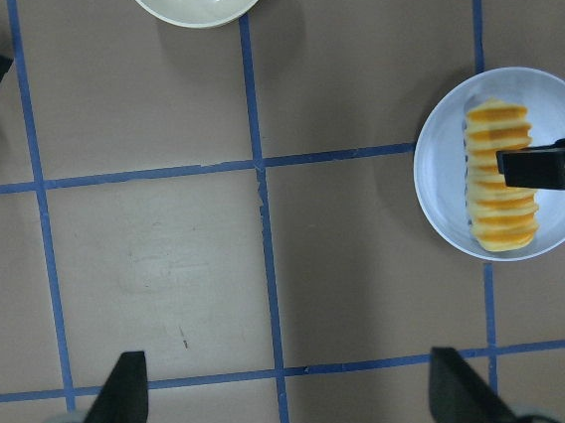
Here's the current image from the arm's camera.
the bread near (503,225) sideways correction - right by 241 millimeters
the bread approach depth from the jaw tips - 306 millimeters
